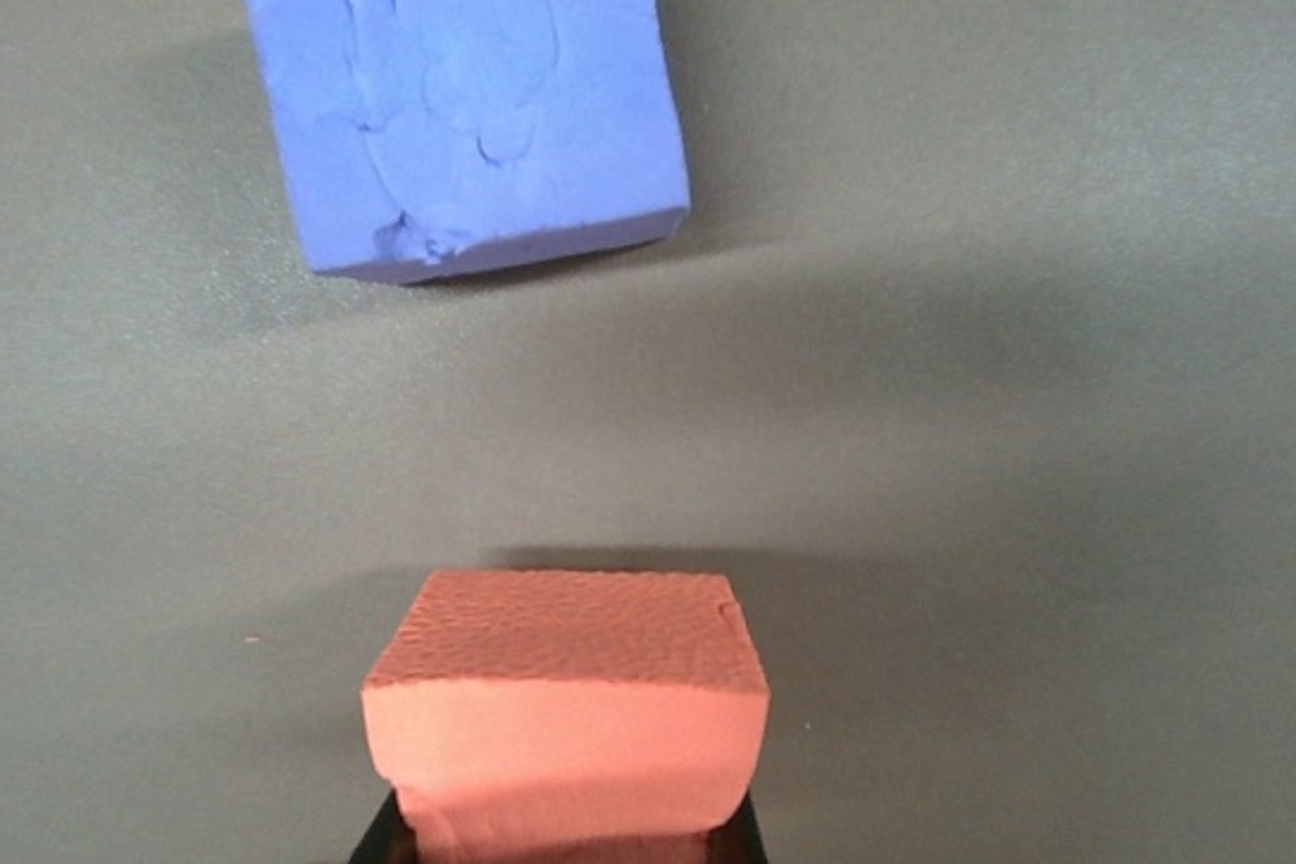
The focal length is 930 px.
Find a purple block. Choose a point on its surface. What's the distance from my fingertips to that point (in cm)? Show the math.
Where the fingertips would meet: at (571, 861), depth ≈ 16.4 cm
Purple block: at (475, 120), depth ≈ 14.0 cm
Forward = object depth - fingertip depth = 14.0 - 16.4 = -2.4 cm
Right of the fingertips ≈ -1.3 cm
Down from the fingertips ≈ -12.2 cm
Total distance = sqrt(forward^2 + right^2 + down^2) = sqrt((-2.4)^2 + (-1.3)^2 + (-12.2)^2) = 12.5 cm
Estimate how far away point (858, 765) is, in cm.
22.6
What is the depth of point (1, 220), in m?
0.198
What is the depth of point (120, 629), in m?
0.217
